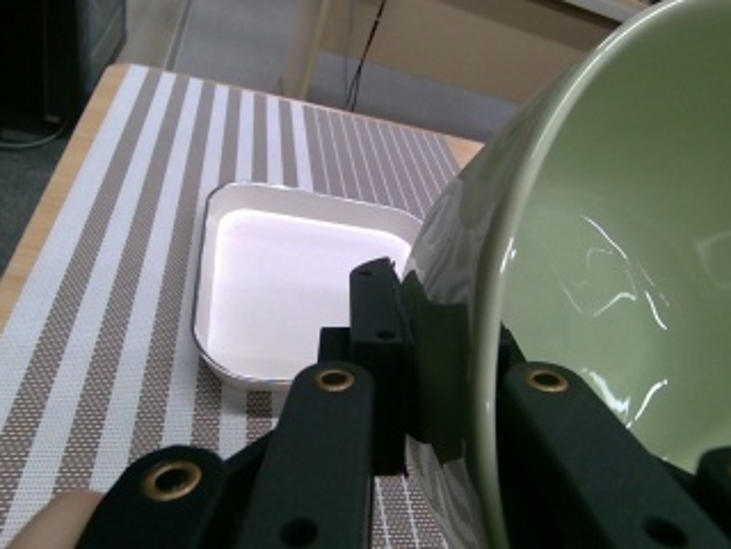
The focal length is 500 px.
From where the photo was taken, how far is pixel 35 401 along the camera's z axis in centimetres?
19.5

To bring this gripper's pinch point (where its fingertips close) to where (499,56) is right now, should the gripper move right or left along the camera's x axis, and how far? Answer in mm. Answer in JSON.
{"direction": "right", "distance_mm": 421}

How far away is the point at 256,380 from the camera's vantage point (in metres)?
0.216

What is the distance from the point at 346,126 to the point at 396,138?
0.050 m

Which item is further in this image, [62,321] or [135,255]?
[135,255]

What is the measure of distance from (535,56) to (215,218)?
162.1 centimetres

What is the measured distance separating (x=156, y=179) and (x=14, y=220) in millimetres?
975

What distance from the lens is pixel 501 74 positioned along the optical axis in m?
1.646

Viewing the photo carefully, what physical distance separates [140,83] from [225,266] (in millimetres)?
218

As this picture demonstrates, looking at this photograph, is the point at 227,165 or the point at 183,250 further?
the point at 227,165

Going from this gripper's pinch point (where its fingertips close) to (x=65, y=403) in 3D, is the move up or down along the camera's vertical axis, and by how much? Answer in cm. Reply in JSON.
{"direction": "down", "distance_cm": 4.5}

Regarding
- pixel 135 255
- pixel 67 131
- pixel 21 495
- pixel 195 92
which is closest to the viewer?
pixel 21 495

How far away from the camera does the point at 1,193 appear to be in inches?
43.44

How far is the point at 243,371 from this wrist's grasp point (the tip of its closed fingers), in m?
0.144

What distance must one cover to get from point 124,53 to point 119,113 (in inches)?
66.41

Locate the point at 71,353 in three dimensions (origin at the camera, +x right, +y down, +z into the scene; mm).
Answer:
(-128, 34, 215)

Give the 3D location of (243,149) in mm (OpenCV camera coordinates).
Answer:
(-92, -94, 375)

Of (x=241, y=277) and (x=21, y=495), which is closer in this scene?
(x=21, y=495)

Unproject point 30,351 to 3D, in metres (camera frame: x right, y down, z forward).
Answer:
(-0.142, 0.033, 0.209)

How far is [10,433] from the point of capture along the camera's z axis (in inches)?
7.27

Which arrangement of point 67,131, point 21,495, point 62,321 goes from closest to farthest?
point 21,495 < point 62,321 < point 67,131

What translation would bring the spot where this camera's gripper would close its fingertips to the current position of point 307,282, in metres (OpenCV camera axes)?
(-0.044, -0.003, 0.178)

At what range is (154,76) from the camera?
0.414 meters

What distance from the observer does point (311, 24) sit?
5.125ft

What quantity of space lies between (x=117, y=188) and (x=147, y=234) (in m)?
0.044

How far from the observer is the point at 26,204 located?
3.632 ft

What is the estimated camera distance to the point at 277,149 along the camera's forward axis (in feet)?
1.281
